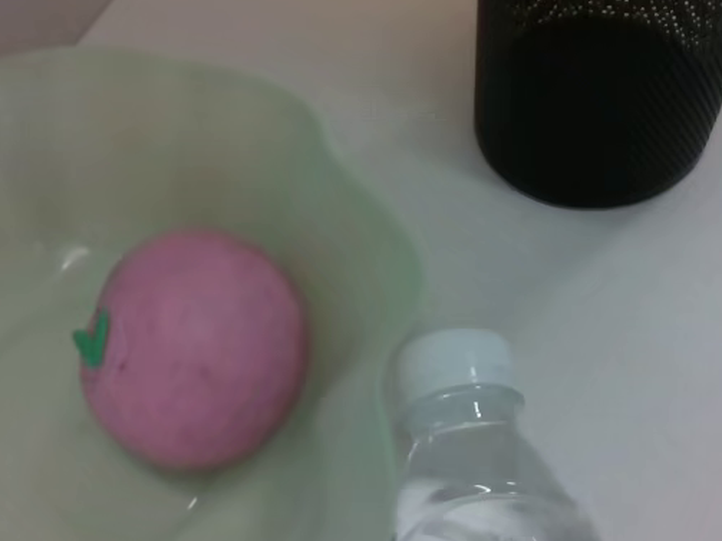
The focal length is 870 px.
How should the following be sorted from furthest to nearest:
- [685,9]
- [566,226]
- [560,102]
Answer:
[566,226] → [560,102] → [685,9]

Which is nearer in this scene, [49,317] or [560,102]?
[560,102]

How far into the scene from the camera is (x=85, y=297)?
0.297 m

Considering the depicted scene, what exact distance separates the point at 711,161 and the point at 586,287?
0.211 feet

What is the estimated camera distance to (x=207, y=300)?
226mm

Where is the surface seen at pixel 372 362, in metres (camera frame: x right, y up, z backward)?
(0.003, -0.023, -0.217)

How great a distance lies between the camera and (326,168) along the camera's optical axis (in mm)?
250

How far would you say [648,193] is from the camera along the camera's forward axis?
291 mm

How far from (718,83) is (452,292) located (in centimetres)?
9.9

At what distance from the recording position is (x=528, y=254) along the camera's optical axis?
290 millimetres

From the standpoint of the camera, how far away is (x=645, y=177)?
11.09 inches

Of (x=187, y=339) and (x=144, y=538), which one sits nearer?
(x=187, y=339)

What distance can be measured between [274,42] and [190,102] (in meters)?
0.084

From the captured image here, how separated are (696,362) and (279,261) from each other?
0.424ft

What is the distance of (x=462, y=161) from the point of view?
310 millimetres

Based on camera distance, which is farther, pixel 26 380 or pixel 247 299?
pixel 26 380

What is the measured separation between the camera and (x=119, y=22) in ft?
1.185

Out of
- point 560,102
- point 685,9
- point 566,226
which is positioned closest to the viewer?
point 685,9

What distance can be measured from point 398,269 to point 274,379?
0.044m

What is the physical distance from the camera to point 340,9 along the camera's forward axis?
35.2cm

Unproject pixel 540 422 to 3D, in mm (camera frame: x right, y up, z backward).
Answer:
(54, -46, -262)

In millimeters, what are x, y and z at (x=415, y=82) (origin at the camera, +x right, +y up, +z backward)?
(20, 71, -330)

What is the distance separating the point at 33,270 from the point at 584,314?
0.185 m
